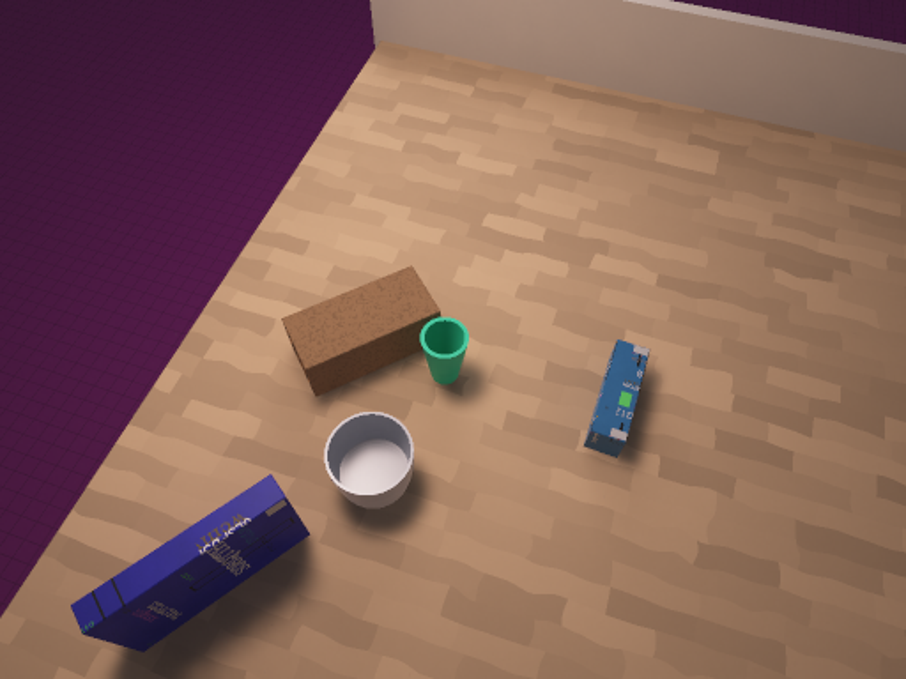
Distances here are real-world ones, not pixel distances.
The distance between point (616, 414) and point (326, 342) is 294 millimeters.
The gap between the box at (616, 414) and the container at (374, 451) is 170 millimeters.
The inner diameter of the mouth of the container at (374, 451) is 76 millimeters.
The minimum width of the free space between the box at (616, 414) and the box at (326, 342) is 179 millimeters.
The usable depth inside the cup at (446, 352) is 65 millimeters.
